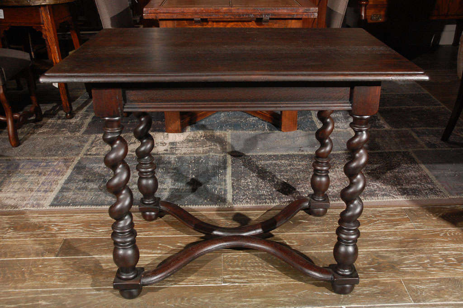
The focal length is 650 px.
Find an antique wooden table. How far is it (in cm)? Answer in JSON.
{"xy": [232, 89], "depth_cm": 178.6}
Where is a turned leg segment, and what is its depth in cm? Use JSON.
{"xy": [122, 212], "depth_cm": 189.4}
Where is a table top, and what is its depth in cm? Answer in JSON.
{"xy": [234, 58], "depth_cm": 186.7}
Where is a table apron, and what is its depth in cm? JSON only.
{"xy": [235, 99], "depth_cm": 180.3}
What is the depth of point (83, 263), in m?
2.17
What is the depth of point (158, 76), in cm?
172.1
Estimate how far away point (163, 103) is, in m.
1.80
